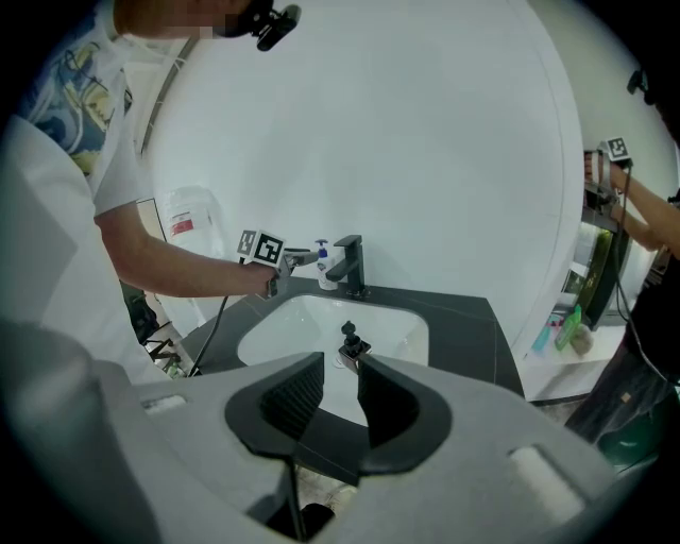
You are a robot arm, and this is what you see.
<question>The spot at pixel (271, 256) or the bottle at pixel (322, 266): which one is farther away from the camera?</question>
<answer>the bottle at pixel (322, 266)</answer>
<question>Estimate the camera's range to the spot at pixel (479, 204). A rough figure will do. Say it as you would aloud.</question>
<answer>thirty-one centimetres</answer>
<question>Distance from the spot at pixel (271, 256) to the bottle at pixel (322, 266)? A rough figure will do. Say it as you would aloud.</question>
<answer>twenty centimetres</answer>
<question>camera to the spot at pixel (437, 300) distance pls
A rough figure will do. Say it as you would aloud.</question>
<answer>forty-two centimetres</answer>
